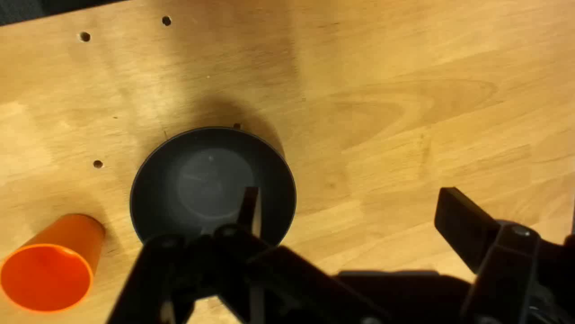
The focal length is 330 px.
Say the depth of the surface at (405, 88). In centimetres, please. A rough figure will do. 42 centimetres.
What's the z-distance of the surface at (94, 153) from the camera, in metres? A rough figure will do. 0.36 metres.
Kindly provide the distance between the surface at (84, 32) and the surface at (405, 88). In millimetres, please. 364 millimetres.
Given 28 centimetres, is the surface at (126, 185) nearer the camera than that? No.
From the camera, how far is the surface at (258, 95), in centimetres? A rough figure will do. 38 centimetres.
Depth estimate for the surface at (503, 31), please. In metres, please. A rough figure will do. 0.42 metres.
